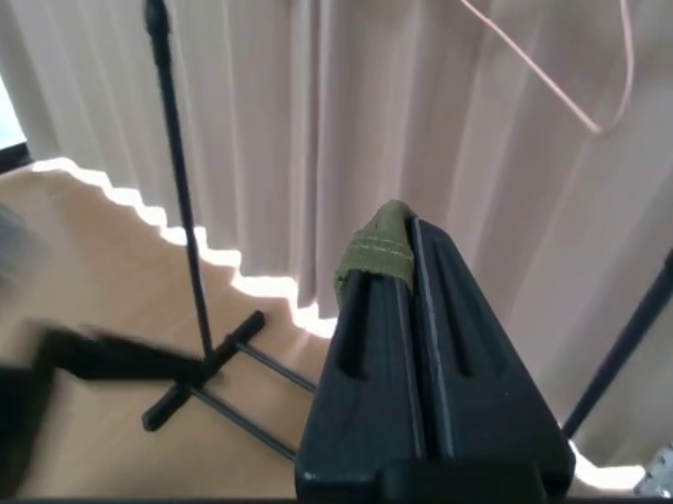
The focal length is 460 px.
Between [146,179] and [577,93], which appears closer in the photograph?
[577,93]

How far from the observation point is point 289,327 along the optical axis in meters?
1.194

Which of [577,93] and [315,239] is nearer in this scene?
[577,93]

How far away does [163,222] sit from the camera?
1.379 meters

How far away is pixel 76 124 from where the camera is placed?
1.306 m

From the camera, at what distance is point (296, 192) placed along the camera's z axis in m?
1.024

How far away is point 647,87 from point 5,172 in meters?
1.821

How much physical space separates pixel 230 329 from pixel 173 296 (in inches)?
7.55

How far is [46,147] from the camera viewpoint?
1458 millimetres

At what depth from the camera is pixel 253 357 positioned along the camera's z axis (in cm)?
113.0

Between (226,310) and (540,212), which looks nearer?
(540,212)

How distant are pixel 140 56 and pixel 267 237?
18.67 inches

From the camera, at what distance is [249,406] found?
3.425 ft

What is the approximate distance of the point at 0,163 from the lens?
64.61 inches

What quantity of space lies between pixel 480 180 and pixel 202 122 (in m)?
0.619

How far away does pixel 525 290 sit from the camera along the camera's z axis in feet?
2.885

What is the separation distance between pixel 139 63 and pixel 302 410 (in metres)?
0.838

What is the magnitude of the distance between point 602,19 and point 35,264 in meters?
1.419

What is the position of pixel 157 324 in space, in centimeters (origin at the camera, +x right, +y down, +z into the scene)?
(-44.0, 18.1, 118.7)

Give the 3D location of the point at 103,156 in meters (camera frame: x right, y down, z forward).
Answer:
(-0.649, -0.268, 1.347)

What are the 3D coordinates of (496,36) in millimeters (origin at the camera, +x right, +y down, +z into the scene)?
(231, -311, 653)
